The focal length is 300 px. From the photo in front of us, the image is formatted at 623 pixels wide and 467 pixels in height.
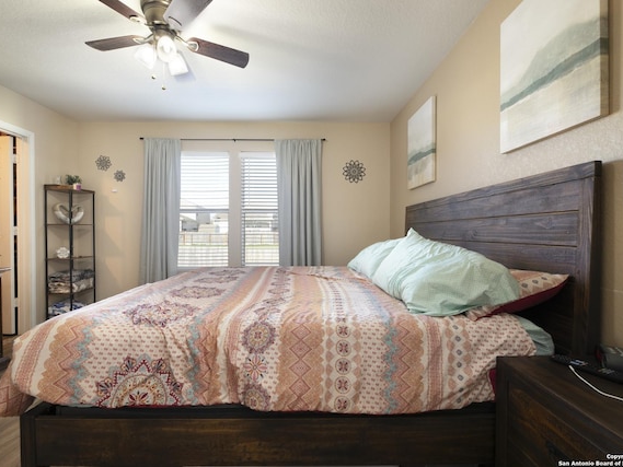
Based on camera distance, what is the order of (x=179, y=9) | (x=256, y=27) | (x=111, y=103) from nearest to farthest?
1. (x=179, y=9)
2. (x=256, y=27)
3. (x=111, y=103)

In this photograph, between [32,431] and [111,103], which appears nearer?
[32,431]

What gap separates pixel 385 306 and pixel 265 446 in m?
0.76

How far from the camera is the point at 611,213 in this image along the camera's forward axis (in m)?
1.13

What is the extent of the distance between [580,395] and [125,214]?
4.32m

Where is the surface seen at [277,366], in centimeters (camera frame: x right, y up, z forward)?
(-13, -51, 115)

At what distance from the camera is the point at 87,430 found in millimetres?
1145

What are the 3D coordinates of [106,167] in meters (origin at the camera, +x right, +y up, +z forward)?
(-2.60, 0.83, 3.75)

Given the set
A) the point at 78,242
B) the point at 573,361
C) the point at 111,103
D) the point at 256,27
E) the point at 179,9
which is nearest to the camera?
the point at 573,361

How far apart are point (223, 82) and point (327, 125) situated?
4.88 ft

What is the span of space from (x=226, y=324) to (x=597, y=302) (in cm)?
141

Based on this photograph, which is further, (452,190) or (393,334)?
(452,190)

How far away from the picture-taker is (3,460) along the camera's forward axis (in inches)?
57.0

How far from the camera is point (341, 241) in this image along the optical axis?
3.89 m

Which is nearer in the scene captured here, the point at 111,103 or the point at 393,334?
the point at 393,334

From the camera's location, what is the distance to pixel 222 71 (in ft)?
8.40

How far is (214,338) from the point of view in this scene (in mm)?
1174

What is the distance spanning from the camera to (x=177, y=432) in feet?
3.82

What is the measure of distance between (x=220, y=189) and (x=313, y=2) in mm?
2533

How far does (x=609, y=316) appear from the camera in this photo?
1.14m

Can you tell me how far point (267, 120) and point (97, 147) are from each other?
7.15ft

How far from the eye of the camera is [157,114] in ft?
11.5

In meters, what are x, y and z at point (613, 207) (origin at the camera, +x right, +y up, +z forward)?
(1.09, 0.09, 1.12)
